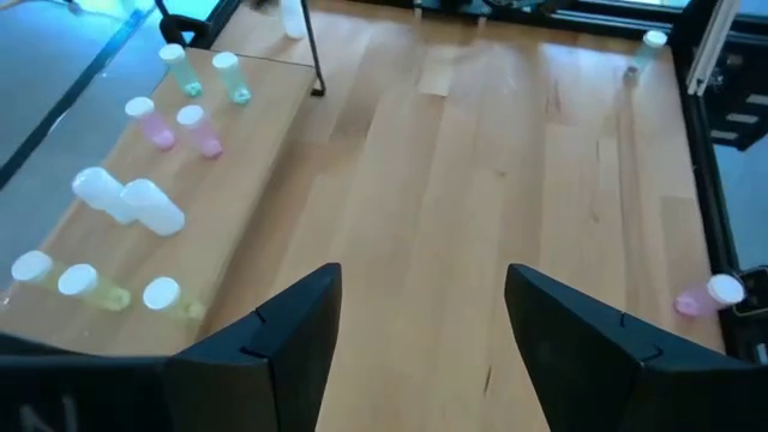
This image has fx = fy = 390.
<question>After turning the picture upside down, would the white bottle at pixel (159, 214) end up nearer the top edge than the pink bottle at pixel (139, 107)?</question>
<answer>yes</answer>
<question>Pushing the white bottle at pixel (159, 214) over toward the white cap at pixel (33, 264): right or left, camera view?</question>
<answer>left</answer>
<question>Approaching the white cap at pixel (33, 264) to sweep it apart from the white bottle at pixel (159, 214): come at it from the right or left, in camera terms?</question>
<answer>right</answer>
